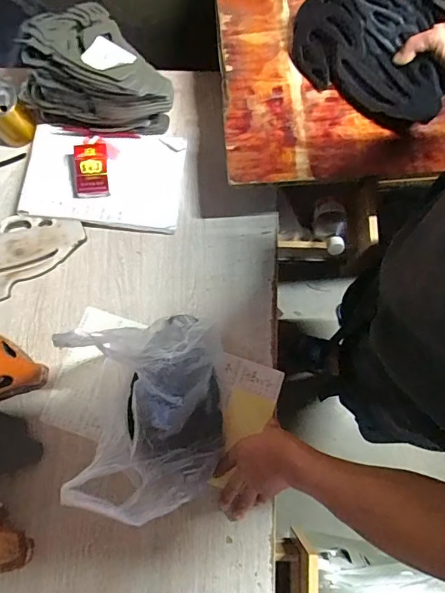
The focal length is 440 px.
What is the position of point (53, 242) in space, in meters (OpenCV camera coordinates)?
(-0.291, -0.092, 0.760)

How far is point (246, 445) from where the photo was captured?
0.625m

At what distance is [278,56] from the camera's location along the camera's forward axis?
0.711 meters

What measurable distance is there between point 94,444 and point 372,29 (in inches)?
29.38

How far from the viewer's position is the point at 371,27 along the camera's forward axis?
25.59 inches

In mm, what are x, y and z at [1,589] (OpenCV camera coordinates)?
(-327, 433, 635)

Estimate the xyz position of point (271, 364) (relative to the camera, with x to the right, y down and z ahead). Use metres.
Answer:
(0.081, 0.113, 0.729)

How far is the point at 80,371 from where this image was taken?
2.350 ft

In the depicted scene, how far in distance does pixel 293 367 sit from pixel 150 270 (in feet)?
2.491

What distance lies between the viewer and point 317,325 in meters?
1.496

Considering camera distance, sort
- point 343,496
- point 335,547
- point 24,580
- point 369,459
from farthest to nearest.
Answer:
1. point 369,459
2. point 335,547
3. point 24,580
4. point 343,496

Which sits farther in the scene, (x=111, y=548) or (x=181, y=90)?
(x=181, y=90)

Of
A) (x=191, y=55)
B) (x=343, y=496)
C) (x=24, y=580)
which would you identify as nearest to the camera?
(x=343, y=496)

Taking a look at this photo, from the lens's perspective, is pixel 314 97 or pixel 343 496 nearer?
pixel 343 496

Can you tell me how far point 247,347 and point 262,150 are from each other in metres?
0.309

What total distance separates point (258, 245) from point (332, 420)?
83.6cm

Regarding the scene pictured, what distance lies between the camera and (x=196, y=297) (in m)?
0.751

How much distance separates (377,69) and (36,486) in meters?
0.807

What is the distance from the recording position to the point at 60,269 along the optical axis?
0.763m

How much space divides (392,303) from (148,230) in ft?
1.506

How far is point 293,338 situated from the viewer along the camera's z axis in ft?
4.712

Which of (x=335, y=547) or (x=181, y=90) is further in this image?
(x=335, y=547)

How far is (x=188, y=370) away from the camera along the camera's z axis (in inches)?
22.20
